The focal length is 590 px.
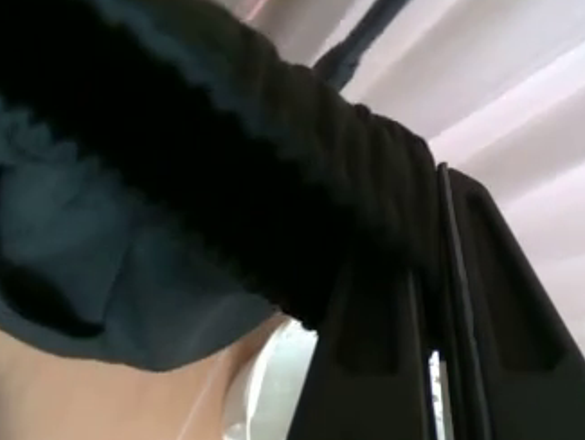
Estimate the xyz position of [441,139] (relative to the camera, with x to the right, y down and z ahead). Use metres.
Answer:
(0.252, -0.135, 0.958)

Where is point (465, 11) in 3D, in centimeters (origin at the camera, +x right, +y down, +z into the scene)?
(22.2, -26.7, 72.4)

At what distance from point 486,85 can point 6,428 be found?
989 millimetres

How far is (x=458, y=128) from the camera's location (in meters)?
0.917

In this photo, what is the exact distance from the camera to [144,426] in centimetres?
117.2

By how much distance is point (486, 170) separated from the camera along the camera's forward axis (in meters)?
0.960

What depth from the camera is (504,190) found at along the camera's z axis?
98.9cm

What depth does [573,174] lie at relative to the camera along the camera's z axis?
0.875m

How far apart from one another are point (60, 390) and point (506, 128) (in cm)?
91.4

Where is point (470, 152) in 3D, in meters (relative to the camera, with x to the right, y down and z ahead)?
(0.300, -0.114, 0.952)

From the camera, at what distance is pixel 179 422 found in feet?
3.912

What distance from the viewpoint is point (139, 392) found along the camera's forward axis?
1.184 m

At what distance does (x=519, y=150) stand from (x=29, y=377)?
0.944 meters

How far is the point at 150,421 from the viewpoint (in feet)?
3.860

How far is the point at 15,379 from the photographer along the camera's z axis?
1124 mm

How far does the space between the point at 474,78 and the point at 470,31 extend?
0.077 metres
